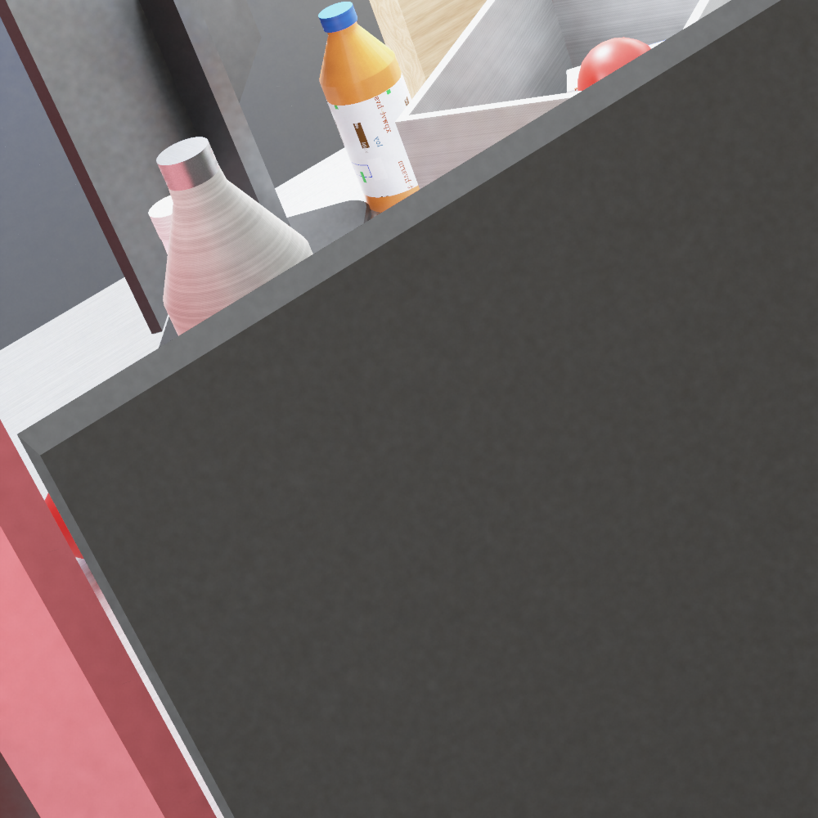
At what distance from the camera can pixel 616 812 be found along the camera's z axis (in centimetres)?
72.0

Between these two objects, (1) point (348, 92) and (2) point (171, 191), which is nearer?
(2) point (171, 191)

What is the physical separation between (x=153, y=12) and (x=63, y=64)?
19.7cm

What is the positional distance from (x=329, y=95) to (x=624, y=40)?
31.8 cm

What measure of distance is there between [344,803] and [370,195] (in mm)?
1003

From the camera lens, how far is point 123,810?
3.197 ft

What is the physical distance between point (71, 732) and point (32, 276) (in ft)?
8.44

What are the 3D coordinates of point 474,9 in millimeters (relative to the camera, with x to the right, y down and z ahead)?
(104, -637, 2953)

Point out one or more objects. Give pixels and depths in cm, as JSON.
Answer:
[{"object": "bottle", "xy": [366, 106], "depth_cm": 154.1}]

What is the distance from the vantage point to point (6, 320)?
10.939 ft

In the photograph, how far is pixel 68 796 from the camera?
1285mm

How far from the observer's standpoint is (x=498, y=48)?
1.44 meters

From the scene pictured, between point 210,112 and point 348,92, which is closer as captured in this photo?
point 210,112

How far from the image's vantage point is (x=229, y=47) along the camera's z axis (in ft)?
5.24

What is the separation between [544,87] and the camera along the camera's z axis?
1.51 meters

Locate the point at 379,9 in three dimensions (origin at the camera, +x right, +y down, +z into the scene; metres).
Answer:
(-0.046, -0.635, 2.946)

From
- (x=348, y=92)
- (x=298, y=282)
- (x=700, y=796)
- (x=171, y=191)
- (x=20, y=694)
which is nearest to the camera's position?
(x=298, y=282)

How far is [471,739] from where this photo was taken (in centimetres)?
66.8
